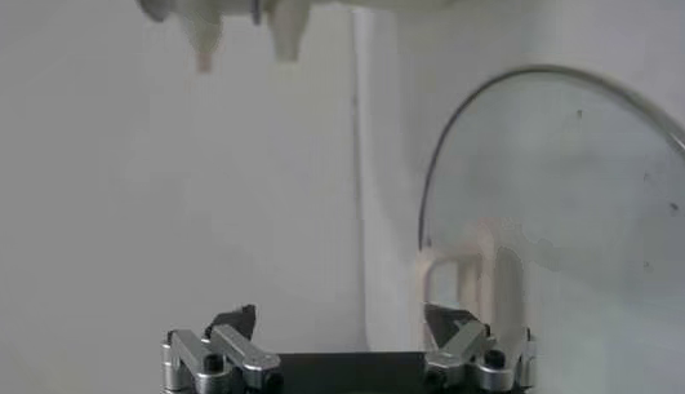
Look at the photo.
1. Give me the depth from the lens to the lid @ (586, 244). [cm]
21.9
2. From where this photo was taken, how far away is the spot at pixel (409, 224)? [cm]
44.3
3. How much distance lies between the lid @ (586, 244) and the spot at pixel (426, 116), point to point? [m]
0.201
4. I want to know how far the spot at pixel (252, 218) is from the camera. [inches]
23.4
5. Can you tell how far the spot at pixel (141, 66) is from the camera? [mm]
538
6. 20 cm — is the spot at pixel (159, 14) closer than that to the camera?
nope
